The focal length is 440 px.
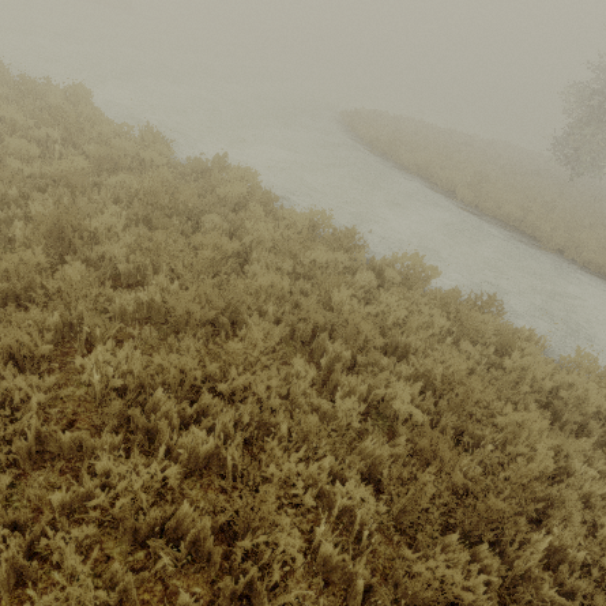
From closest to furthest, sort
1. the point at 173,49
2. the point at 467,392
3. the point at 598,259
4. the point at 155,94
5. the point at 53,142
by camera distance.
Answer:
the point at 467,392 < the point at 53,142 < the point at 598,259 < the point at 155,94 < the point at 173,49

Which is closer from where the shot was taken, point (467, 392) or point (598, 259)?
point (467, 392)

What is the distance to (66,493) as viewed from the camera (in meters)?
3.02

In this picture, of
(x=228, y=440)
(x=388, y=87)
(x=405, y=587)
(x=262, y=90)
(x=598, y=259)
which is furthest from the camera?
(x=388, y=87)

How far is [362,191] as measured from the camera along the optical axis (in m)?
13.6

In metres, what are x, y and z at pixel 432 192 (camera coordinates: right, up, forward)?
(4.50, 3.84, 15.90)

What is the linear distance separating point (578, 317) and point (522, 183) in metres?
12.7

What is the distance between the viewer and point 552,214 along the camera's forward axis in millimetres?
16419

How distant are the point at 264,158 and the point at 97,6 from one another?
112ft

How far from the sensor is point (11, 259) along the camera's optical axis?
170 inches

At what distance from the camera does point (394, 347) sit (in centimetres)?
585

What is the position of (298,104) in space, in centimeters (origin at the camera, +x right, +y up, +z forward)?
(-30, 1084, 2457)

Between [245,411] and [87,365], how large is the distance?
1.37 m

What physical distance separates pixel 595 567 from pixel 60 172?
7845mm

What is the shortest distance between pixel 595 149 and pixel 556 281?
11583mm

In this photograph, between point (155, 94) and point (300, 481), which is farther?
point (155, 94)

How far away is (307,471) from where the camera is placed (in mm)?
3438

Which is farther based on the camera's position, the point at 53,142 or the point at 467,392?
the point at 53,142

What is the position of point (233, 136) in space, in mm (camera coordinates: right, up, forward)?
(-2327, 5443, 14562)

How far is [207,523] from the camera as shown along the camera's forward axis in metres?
2.78

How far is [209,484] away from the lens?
347 cm
